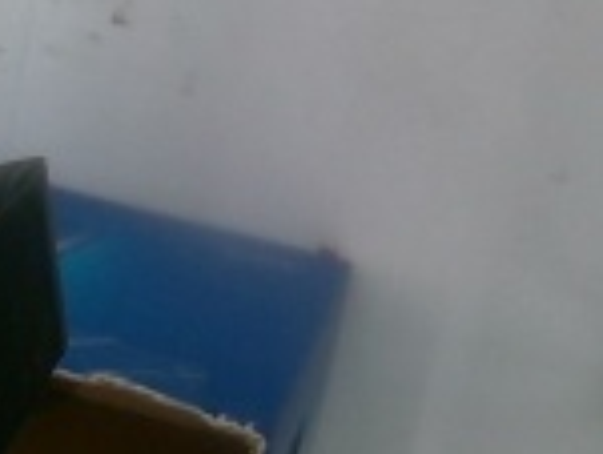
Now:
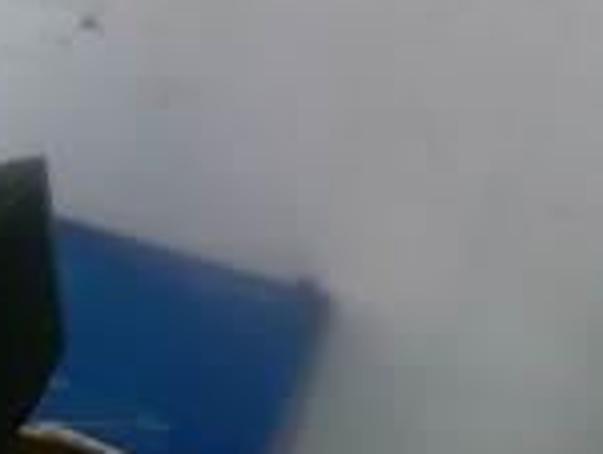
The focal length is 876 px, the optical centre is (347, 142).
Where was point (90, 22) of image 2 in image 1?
[118, 17]
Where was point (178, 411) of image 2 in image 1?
[213, 362]
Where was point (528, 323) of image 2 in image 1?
[533, 281]
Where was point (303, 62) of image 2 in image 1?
[316, 47]
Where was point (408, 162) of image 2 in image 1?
[416, 136]
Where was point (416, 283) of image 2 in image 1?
[427, 247]
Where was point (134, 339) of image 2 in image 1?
[171, 303]
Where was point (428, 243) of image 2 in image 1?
[437, 210]
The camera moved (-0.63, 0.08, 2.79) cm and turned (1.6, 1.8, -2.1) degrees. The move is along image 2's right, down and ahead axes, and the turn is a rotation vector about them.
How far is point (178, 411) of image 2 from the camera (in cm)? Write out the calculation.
In image 1: (213, 362)
Lens distortion: small
Without the rotation = (213, 362) rotated by (-1.6, -1.8, 2.1) degrees = (175, 384)
Parallax in y = 384 − 411 = -27 px
Pixels from centre = 384 − 142 = 242 px
Depth = (focal length × move down − pixels from centre × move ahead) ÷ parallax = (876 × 0.08 − 242 × 2.79) ÷ (-27) = (70.08 − 675.18) ÷ (-27) = -605.1 ÷ (-27) = 22.4 cm
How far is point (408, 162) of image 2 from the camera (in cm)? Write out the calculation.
In image 1: (416, 136)
Lens distortion: small
Without the rotation = (416, 136) rotated by (-1.6, -1.8, 2.1) degrees = (388, 162)
Parallax in x = 388 − 408 = -20 px
Pixels from centre = 388 − 347 = 41 px
Depth = (focal length × move right − pixels from centre × move ahead) ÷ parallax = (876 × (-0.63) − 41 × 2.79) ÷ (-20) = (-551.88 − 114.39) ÷ (-20) = -666.27 ÷ (-20) = 33.3 cm
